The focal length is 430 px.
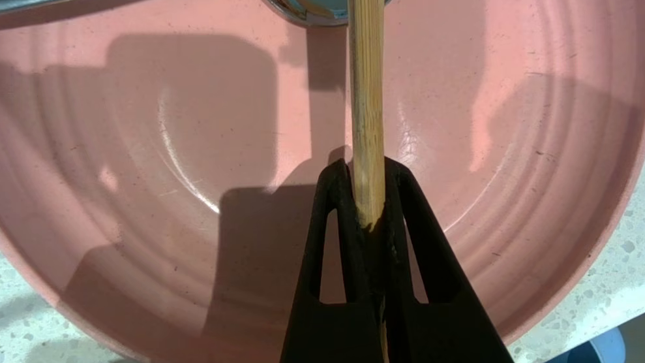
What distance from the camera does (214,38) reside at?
0.14 meters

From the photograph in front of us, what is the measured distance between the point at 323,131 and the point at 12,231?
0.09 metres

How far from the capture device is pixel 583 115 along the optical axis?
141mm

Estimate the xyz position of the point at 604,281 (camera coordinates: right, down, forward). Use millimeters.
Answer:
(111, 39, 163)

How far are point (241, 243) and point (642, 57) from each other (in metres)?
0.14

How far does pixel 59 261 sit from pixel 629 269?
200 millimetres

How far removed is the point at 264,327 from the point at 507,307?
0.250 feet

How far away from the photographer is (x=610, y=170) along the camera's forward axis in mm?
133

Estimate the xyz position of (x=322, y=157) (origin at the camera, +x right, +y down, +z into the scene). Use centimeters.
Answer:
(0.0, -0.8, 14.3)

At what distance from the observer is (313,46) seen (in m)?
0.14

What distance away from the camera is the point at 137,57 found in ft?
0.45

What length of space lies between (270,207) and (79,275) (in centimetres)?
5.8

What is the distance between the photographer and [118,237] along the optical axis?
0.420 ft

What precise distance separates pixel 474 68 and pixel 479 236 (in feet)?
0.20

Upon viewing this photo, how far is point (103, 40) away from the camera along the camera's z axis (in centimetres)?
13.5

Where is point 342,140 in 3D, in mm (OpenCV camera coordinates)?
(6, -14, 144)

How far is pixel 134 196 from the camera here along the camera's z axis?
134 mm

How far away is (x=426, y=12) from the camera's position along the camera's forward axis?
0.489 ft
